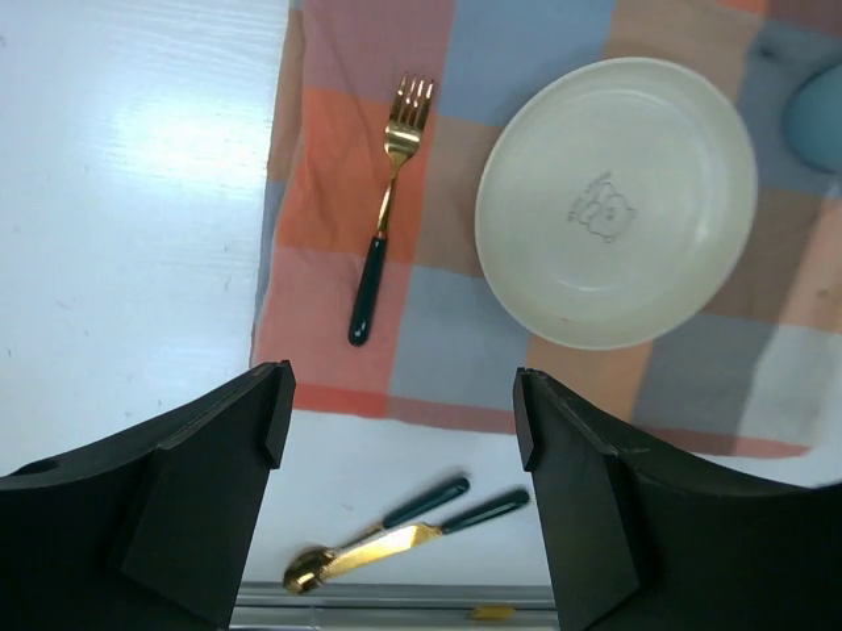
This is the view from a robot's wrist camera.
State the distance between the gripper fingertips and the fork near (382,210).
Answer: Close to 22.7 cm.
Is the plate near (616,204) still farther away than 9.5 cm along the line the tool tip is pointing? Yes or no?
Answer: Yes.
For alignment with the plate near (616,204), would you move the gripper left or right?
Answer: The plate near (616,204)? right.
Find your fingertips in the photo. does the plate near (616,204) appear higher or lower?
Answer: The plate near (616,204) is higher in the photo.
